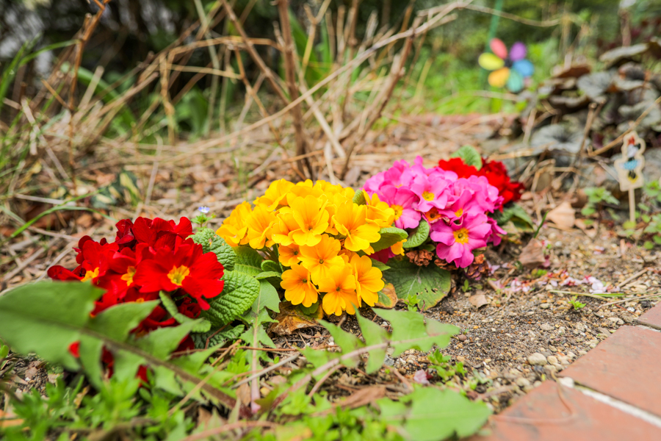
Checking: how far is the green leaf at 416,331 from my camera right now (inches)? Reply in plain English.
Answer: 11.9 in.
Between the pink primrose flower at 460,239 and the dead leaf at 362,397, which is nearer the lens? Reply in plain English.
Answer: The closer one is the dead leaf.
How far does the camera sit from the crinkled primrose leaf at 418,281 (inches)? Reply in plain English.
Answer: Approximately 15.9 in.
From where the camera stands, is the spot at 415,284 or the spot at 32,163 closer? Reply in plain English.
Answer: I'd say the spot at 415,284.
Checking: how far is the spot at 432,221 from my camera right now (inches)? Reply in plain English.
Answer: The spot at 432,221 sits about 15.5 in away.
